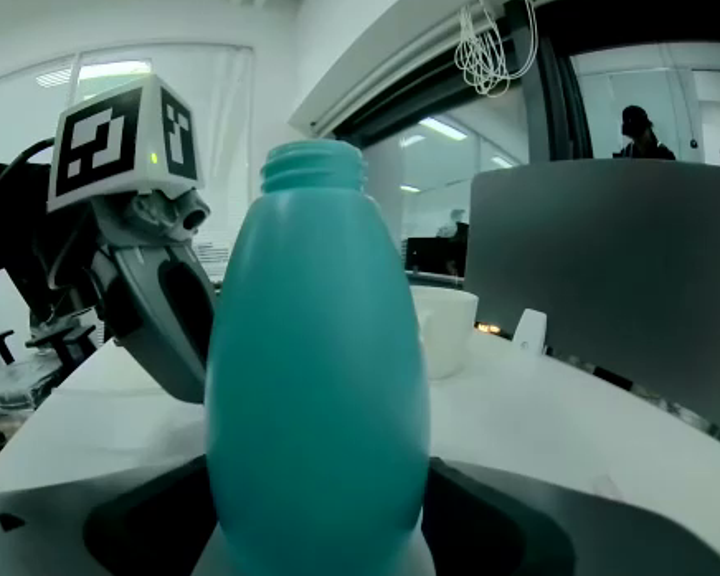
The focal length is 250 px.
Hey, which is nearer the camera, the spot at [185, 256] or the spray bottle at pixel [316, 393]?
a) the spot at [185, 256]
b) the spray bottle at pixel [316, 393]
b) the spray bottle at pixel [316, 393]

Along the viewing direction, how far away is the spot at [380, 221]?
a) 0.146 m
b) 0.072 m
b) 0.072 m

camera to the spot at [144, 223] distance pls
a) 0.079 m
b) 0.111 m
b) 0.111 m

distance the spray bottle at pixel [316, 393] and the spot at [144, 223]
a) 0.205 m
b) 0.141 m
b) 0.141 m

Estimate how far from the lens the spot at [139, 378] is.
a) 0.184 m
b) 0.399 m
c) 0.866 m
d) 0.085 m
a) 0.184 m

